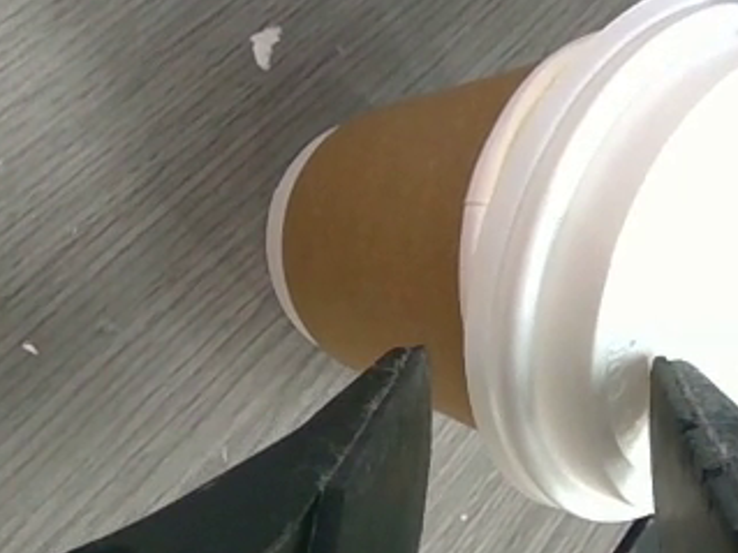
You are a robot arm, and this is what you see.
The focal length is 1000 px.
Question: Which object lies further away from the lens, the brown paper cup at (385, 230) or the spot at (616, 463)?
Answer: the brown paper cup at (385, 230)

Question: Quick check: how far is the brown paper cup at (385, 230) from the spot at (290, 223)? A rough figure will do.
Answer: Roughly 2 inches in a straight line.

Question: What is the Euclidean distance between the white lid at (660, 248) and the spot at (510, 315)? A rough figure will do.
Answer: Best guess: 1 inch.

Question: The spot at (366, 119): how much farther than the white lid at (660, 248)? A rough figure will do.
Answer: Something like 3 inches.

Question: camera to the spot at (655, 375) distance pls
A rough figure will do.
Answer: About 5 inches from the camera.

